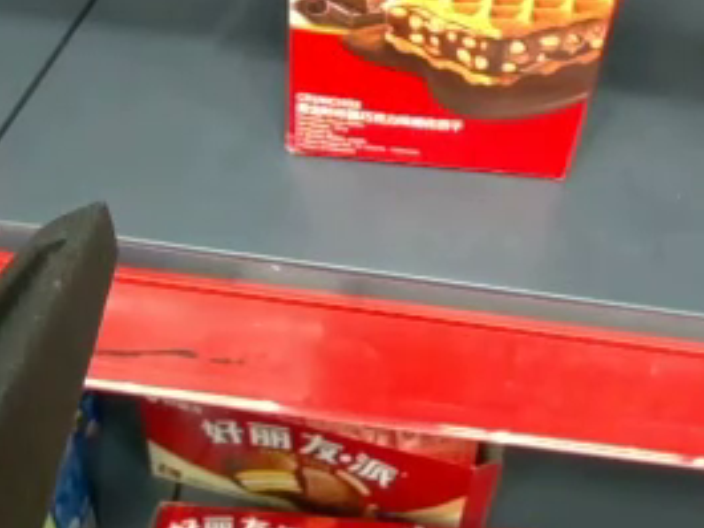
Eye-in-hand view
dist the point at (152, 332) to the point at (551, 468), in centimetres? ~47.1 cm
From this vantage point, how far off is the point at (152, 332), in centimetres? I'd say 26.4 cm.
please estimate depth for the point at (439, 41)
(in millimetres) Roughly 260 mm from the viewpoint.
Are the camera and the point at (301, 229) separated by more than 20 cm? yes
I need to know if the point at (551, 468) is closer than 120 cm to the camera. yes
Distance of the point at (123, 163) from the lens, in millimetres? The depth is 290 mm.
